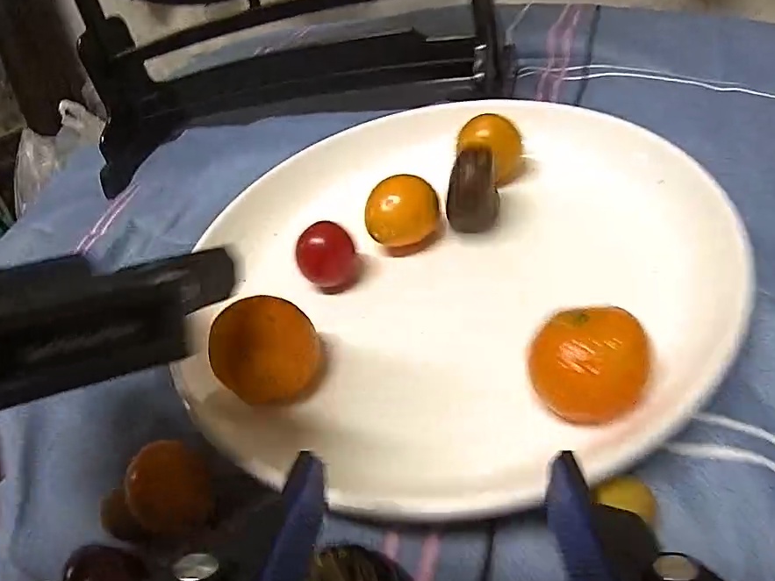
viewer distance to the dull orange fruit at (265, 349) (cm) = 19.2
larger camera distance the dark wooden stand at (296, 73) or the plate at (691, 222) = dark wooden stand
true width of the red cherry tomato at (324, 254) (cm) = 2.8
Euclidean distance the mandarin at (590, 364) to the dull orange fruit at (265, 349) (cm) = 11.5
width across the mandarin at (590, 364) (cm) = 4.1
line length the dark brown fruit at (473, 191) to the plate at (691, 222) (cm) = 10.2
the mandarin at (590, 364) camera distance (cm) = 16.7
